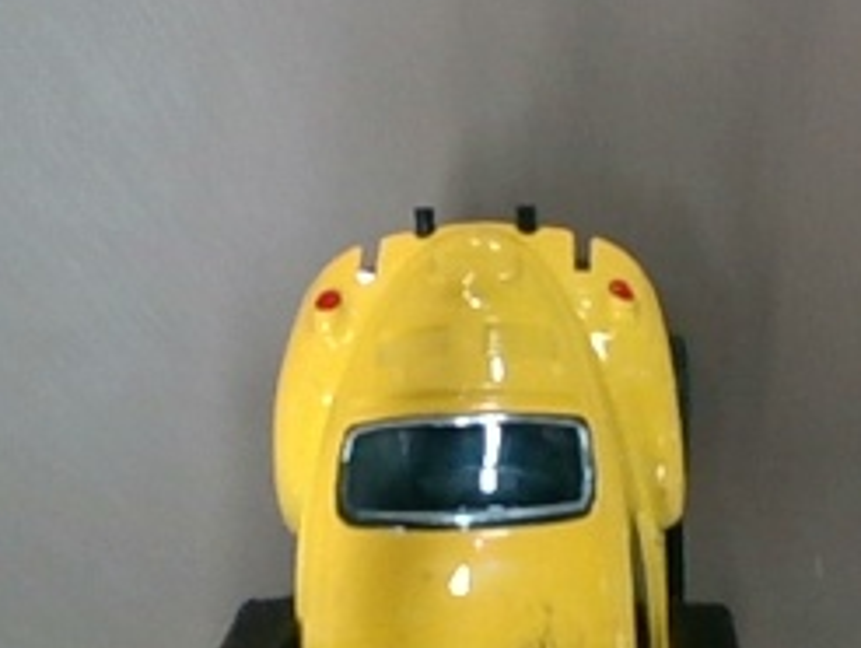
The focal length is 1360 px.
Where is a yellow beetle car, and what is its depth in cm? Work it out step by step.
Pixel: (481, 481)
Opposite edges: (297, 601), (671, 597)
Span in pixels = sqrt((671 - 297)^2 + (601 - 597)^2) = 374 px
Real span ≈ 4.1 cm
Depth = focal length * real span / span in pixels = 1360 * 4.1 / 374 = 14.9 cm
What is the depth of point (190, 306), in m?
0.21
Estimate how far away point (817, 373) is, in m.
0.22
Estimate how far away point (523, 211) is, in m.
0.16
